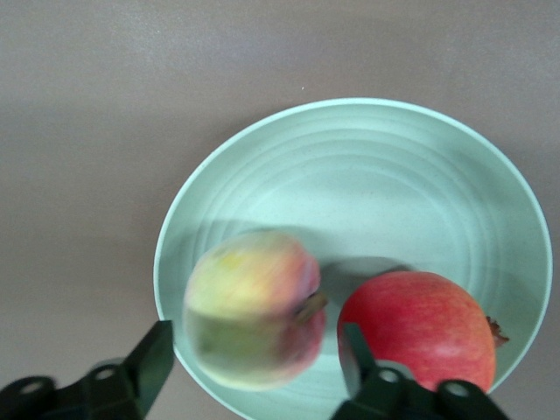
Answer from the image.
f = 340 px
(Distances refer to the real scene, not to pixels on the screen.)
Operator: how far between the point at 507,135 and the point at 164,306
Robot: Somewhere around 8.9 in.
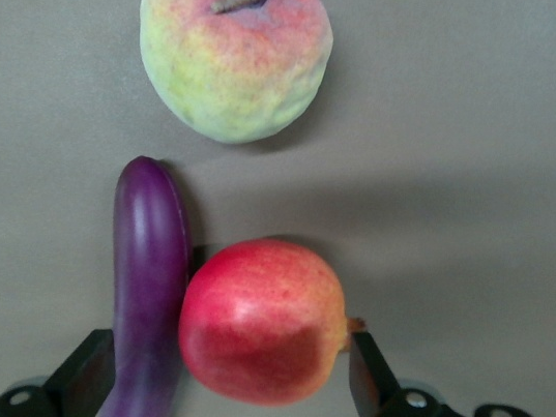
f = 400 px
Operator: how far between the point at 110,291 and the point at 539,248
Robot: Somewhere around 9.7 in.
